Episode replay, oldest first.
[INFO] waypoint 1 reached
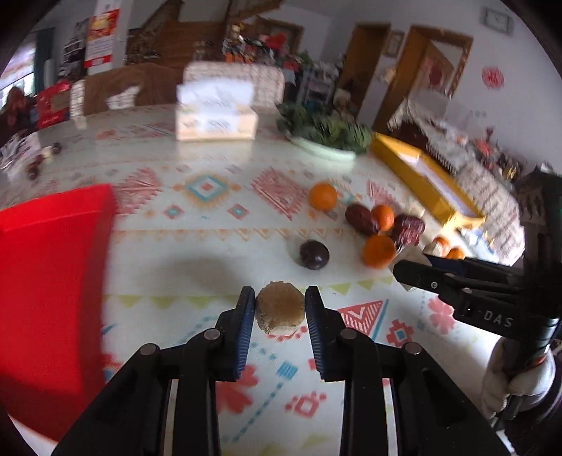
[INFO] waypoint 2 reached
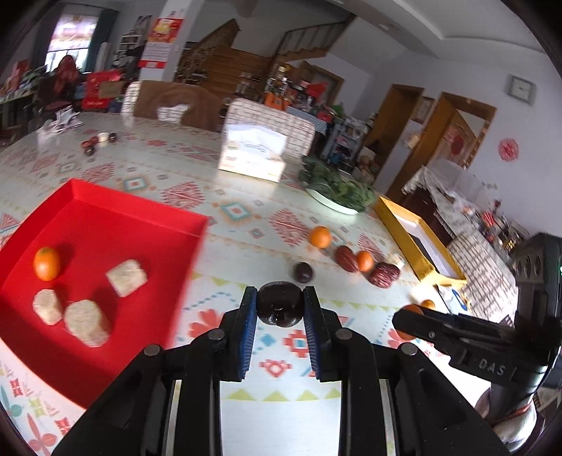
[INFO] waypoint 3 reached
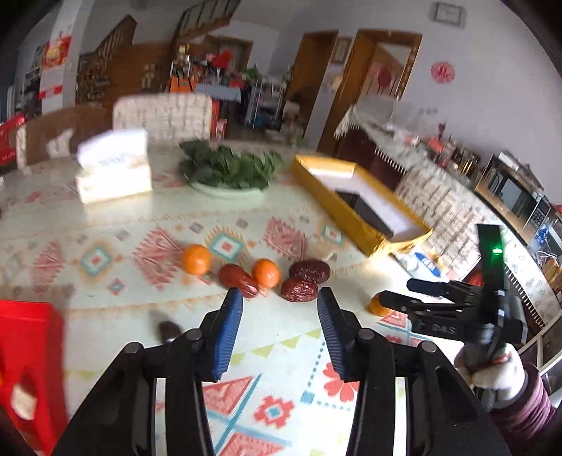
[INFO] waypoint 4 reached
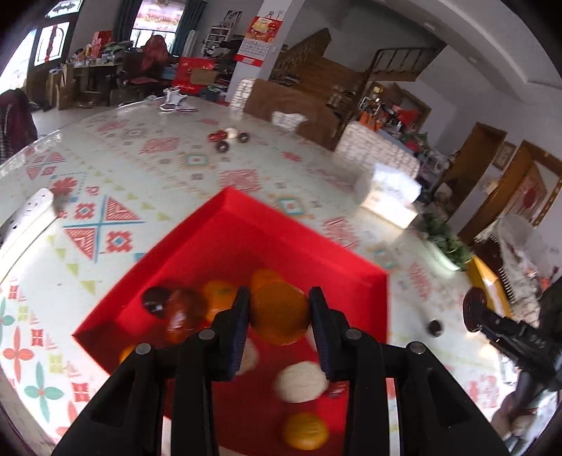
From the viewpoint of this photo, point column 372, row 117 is 2.23 m away.
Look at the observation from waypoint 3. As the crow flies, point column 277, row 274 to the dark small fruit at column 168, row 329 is 0.13 m.
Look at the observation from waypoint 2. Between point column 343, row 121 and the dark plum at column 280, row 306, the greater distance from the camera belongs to point column 343, row 121.
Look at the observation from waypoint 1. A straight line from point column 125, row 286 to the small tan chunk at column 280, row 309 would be 0.13 m long.
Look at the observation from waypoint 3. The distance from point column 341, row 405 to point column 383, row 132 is 1.65 m.
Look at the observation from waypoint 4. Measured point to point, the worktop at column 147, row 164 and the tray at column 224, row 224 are 0.18 m apart.
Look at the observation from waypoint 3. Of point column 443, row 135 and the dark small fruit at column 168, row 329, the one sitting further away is point column 443, row 135.
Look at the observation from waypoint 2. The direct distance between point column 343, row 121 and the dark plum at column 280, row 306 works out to 4.23 m.
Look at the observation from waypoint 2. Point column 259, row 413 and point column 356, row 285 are 0.24 m apart.
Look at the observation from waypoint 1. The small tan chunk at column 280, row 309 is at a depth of 0.12 m.
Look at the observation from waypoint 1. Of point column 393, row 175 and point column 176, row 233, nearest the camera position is point column 176, row 233.
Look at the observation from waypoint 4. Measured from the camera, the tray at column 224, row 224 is 0.26 m away.
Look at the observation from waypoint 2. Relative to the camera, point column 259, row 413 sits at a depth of 0.14 m.
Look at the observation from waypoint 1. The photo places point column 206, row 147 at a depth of 0.32 m.
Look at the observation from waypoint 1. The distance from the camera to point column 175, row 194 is 0.23 m.
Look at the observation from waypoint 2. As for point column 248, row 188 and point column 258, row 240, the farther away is point column 248, row 188.
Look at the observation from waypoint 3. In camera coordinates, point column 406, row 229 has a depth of 0.46 m.
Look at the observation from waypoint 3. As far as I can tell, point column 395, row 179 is 1.35 m from the camera.
